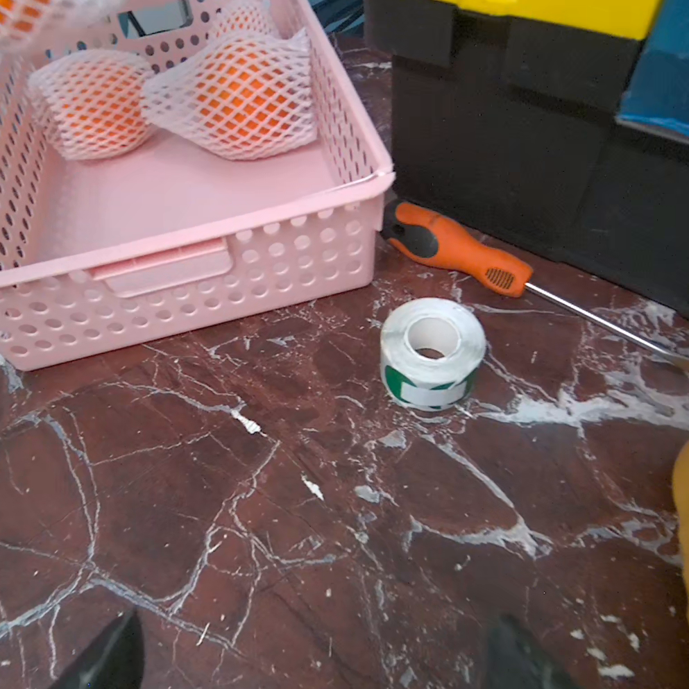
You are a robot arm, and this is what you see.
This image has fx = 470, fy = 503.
Operator: Tell me the up/down offset of the pink perforated basket at (73, 260) relative to the end effector's line of sight in the wrist image.
Robot: The up/down move of the end effector in its own frame that lines it up with the pink perforated basket at (73, 260) is 3.0 centimetres up.
Operator: Relative to the TCP, is the tape roll at (438, 327) off to the right? (Y/N)
Robot: Y
Operator: How far ahead, along the approach direction, is the tape roll at (438, 327) from the gripper fingers?
Robot: The tape roll at (438, 327) lies ahead of the gripper tips, along the gripper axis, by 17.7 centimetres.
Operator: How far should I advance the hand so its fingertips are level with the pink perforated basket at (73, 260)?
Robot: Along where the gripper points, the separation between its tips and the pink perforated basket at (73, 260) is 16.6 centimetres.
Operator: left or right of the gripper, the pink perforated basket at (73, 260)?
Robot: Relative to my fingers, the pink perforated basket at (73, 260) is on my left.
